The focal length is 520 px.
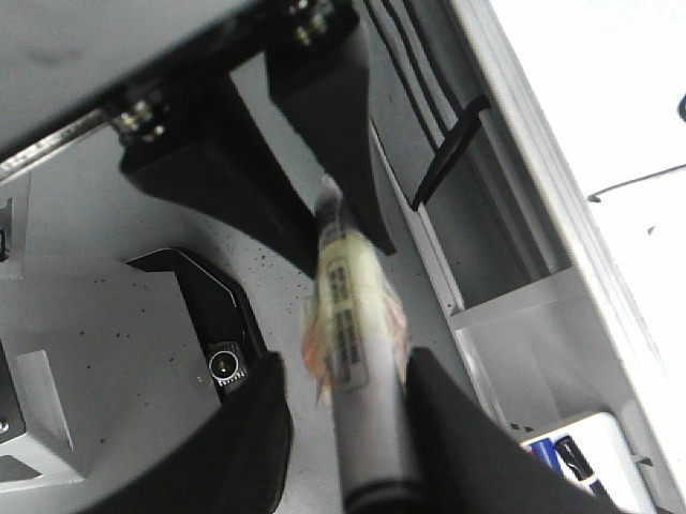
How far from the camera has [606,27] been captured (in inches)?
10.78

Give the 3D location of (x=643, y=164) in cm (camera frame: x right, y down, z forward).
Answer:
(15.0, -4.1, 26.8)

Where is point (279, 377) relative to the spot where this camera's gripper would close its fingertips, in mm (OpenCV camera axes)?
(-14, -7, -18)

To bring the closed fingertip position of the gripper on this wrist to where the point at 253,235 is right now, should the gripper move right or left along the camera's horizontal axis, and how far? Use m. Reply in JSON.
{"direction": "left", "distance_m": 0.025}

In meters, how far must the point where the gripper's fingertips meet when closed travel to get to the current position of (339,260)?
0.031

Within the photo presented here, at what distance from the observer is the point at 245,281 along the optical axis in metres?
1.125

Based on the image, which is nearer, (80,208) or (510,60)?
(510,60)

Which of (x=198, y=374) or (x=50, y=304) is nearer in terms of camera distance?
(x=50, y=304)

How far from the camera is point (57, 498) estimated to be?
482mm

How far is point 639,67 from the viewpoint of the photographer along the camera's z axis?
265 millimetres

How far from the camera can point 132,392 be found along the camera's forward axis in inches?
25.07

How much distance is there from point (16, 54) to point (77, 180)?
121.4 cm

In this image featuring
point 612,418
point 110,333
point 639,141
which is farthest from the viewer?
point 110,333

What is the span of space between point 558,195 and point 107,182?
109.7cm

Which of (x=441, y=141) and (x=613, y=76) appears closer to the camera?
(x=613, y=76)

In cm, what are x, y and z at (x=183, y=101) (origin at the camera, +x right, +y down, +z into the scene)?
(-3.4, -3.0, 11.1)

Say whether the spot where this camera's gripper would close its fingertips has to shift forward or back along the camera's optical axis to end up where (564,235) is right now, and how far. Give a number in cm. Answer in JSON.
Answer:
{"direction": "forward", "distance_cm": 17.7}

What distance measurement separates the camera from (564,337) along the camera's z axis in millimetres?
427

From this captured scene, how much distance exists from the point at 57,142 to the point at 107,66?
28 millimetres

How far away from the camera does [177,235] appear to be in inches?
45.25

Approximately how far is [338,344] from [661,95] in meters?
0.237

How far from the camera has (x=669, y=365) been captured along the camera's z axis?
268 mm

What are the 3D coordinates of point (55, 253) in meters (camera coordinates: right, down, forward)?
(-0.621, 0.016, 1.125)

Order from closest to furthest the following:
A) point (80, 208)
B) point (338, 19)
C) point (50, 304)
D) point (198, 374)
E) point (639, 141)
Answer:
point (338, 19)
point (639, 141)
point (50, 304)
point (198, 374)
point (80, 208)

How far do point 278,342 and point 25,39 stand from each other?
103.1 centimetres

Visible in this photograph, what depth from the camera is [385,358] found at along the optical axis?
10.3 cm

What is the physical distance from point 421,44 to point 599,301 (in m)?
0.302
